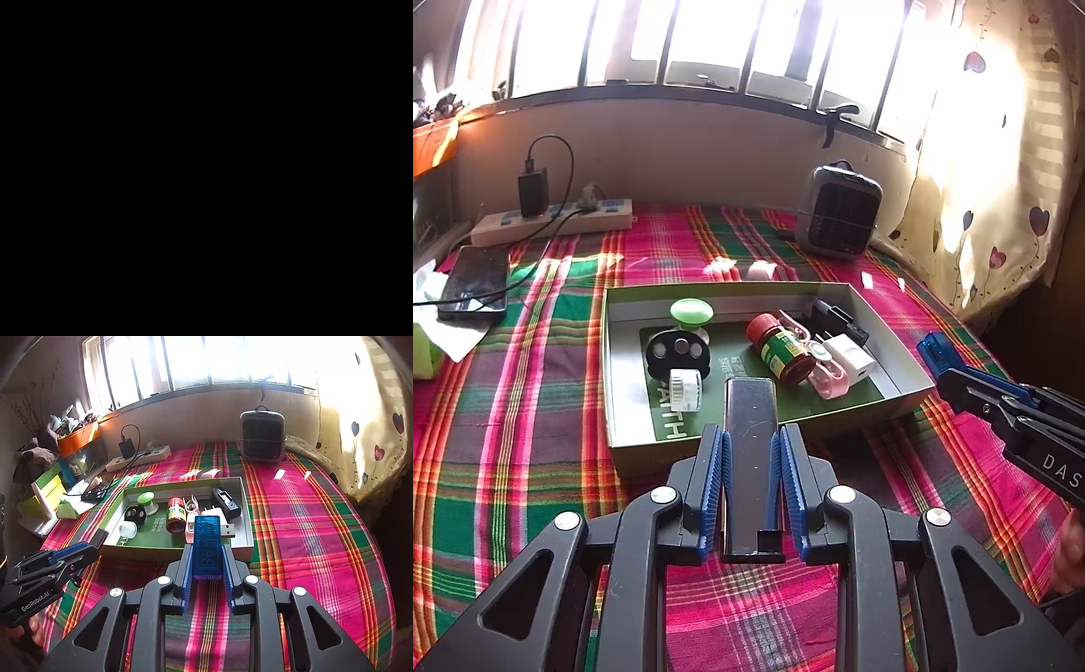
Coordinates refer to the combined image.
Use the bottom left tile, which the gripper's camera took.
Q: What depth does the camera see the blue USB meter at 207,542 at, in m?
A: Its depth is about 0.123 meters.
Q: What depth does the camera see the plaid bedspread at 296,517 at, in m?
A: Its depth is about 0.234 meters.
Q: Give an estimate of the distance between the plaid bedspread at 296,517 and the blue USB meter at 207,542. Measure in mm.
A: Estimated: 187 millimeters.
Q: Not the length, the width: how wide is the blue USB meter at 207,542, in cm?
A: About 2.3 centimeters, judging by the image.
